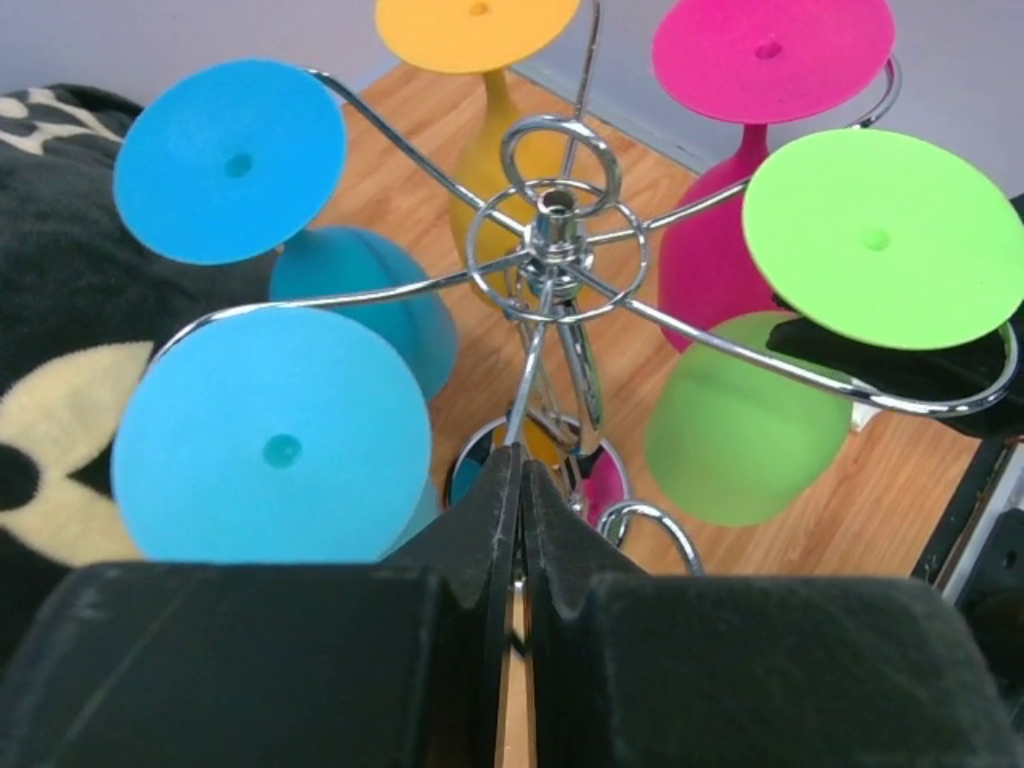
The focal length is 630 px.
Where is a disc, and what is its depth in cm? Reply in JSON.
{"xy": [229, 164], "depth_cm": 19.6}
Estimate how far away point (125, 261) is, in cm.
31.8
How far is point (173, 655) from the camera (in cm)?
3.1
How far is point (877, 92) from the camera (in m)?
0.539
